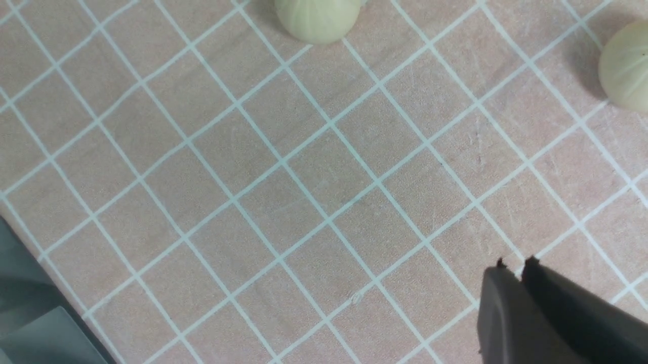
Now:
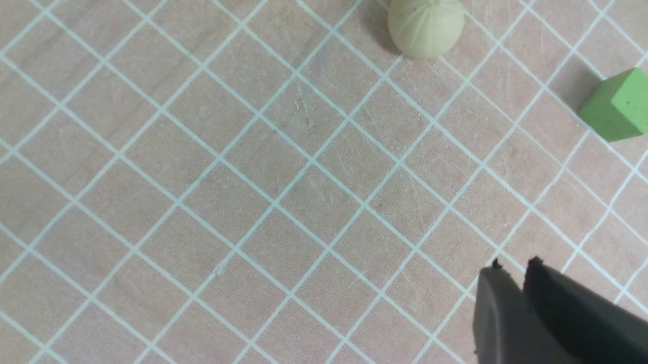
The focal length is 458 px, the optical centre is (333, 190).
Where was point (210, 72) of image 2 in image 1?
[386, 91]
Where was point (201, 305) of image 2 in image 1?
[332, 330]
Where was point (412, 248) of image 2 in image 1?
hidden
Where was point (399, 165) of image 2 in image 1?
[578, 227]
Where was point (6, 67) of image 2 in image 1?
[194, 59]
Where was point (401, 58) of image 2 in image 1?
[604, 104]
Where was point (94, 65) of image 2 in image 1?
[275, 68]
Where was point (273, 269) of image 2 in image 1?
[411, 311]
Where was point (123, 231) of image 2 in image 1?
[271, 239]
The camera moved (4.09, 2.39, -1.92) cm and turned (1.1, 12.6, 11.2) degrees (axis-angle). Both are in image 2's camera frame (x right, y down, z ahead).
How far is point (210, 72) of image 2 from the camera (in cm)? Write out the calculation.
In image 1: (386, 91)
Lens distortion: small
With the camera's turn undone = (386, 91) rotated by (-1.1, -12.6, -11.2) degrees = (266, 101)
Disparity in x = 266 - 210 = 56 px
Pixels from centre = 266 - 333 = -67 px
Depth = (focal length * move right - pixels from centre * move ahead) / disparity = (458 * 4.09 - (-67) * (-1.92)) / 56 = (1873.22 - 128.64) / 56 = 1744.58 / 56 = 31.2 cm
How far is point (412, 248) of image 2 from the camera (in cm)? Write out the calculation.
In image 1: hidden, so can't triangulate
Depth by eye: about 33.4 cm
